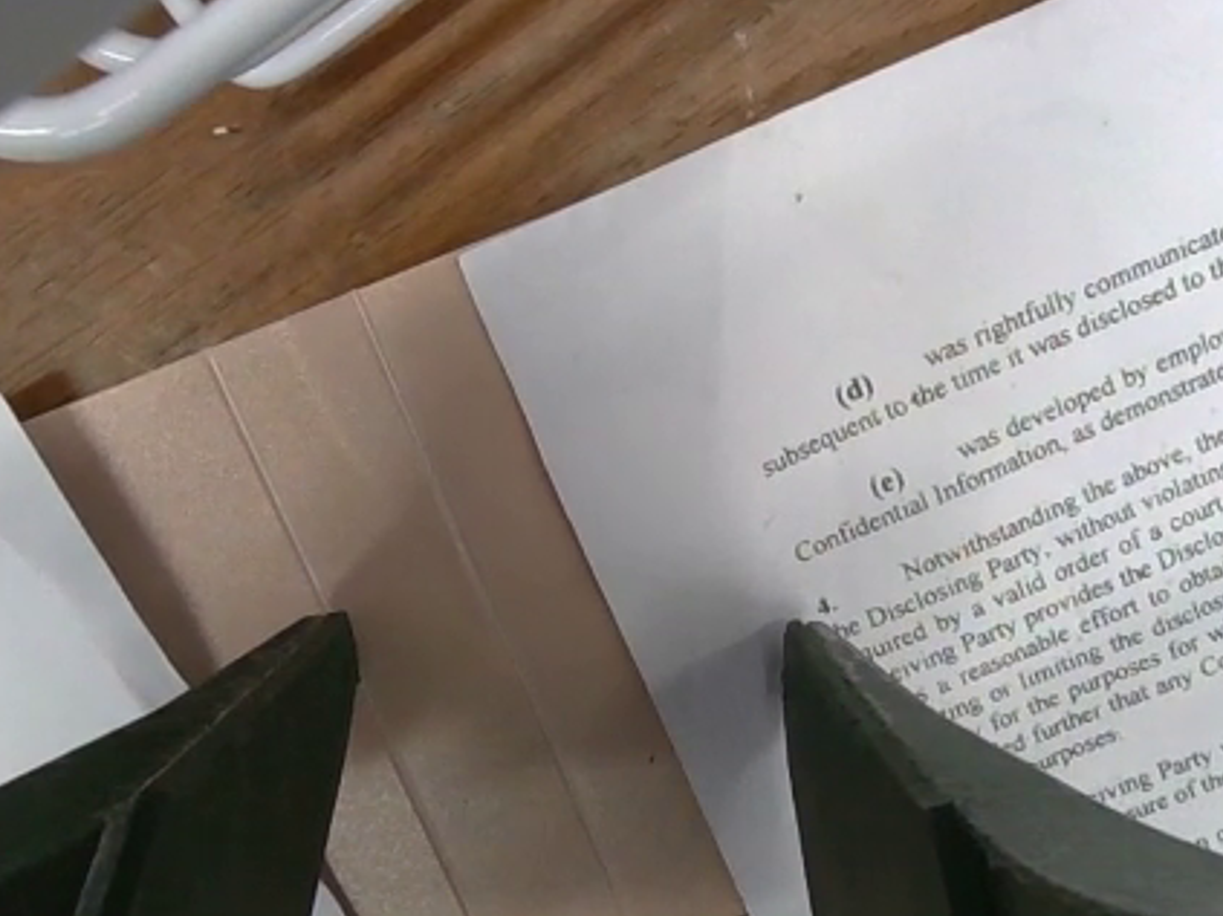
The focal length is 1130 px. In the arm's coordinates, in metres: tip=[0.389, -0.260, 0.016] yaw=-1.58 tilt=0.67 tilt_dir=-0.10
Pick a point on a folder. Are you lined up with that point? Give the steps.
Folder: at (464, 712)
Where the gripper would land if it went straight down: (563, 644)
Gap right in the image: about -0.013 m
Gap up in the image: about -0.009 m
Image right, in the arm's axes = (cos(yaw), sin(yaw)) = (cos(-1.58), sin(-1.58)) = (-0.009, -1.000)
Image up, in the arm's axes = (-sin(yaw), cos(yaw)) = (1.000, -0.009)
Move = gap right * image right + gap up * image up = -0.013 * (-0.009, -1.000) + (-0.009) * (1.000, -0.009) = (-0.009, 0.013) m
Target = tip + move = (0.389, -0.260) + (-0.009, 0.013) = (0.380, -0.247) m
Distance to move = sqrt((-0.009)^2 + 0.013^2) = 0.016 m
Lined up (within 0.02 m)? 0.016 < 0.02, so yes
